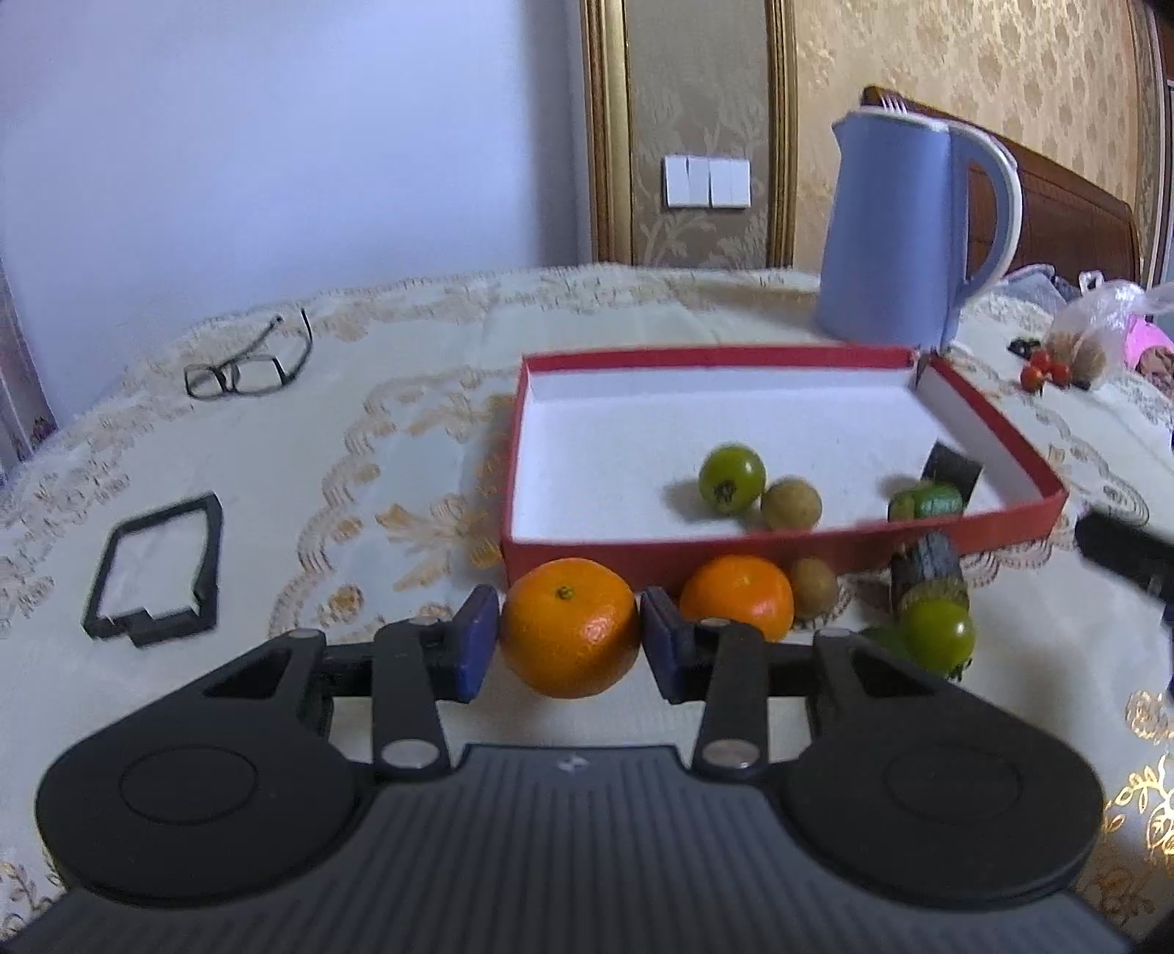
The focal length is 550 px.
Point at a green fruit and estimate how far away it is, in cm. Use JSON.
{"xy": [731, 478], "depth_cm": 25.0}
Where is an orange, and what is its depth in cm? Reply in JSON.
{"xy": [569, 634], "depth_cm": 13.3}
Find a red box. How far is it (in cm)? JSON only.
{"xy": [613, 432], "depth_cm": 33.7}
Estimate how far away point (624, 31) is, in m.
0.67
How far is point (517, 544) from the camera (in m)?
0.21
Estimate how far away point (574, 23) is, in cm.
69.2
